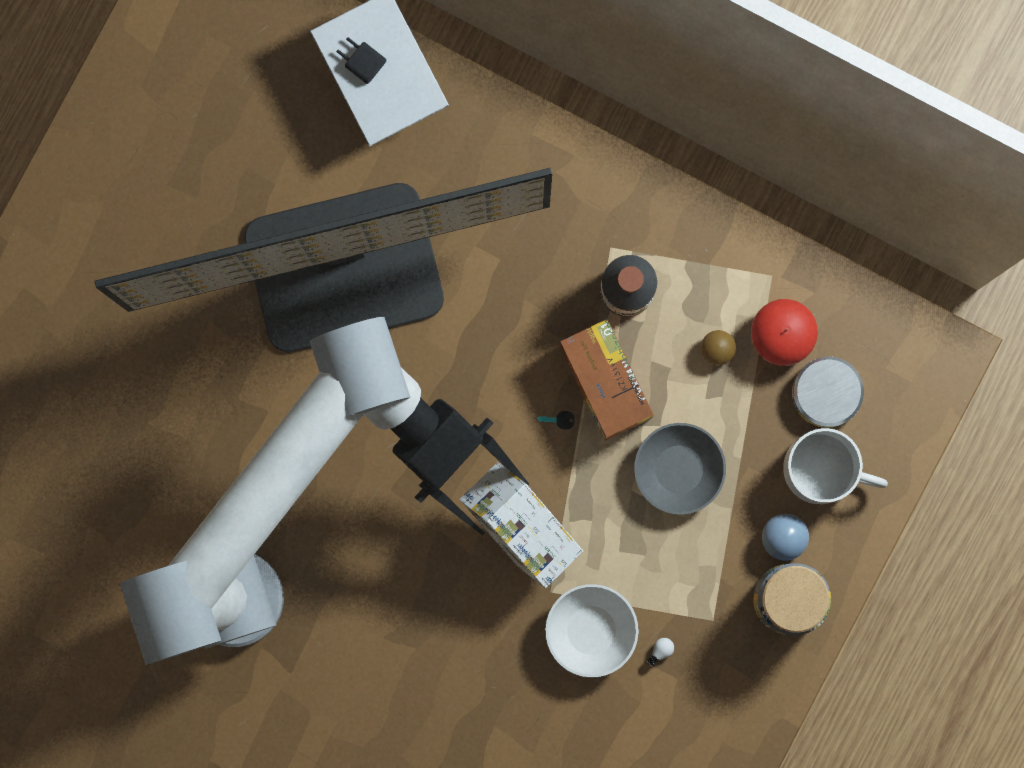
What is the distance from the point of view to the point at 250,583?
4.11 metres

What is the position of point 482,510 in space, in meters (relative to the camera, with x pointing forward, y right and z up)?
(4.116, -0.035, -0.149)

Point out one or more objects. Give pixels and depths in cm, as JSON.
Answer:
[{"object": "bowl", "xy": [592, 630], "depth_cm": 424.2}, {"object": "box", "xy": [606, 379], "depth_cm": 419.0}]

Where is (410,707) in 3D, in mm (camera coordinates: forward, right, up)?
(4241, -123, -392)

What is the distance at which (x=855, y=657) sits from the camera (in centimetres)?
512.5

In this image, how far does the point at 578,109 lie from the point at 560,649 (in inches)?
47.14

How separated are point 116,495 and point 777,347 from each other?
0.82 metres

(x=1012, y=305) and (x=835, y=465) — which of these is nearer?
(x=835, y=465)

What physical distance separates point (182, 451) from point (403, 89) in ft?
1.69

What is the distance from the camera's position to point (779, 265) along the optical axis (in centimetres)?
427.4

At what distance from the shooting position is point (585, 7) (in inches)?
179.12

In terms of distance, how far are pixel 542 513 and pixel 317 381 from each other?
34.0cm

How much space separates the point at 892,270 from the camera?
516.1 centimetres

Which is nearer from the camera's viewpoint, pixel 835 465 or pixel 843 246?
pixel 835 465

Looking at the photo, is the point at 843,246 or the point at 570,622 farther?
the point at 843,246

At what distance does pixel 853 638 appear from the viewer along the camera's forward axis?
5.13 metres

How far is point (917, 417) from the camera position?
4.26 meters

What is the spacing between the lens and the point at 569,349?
419.3 centimetres
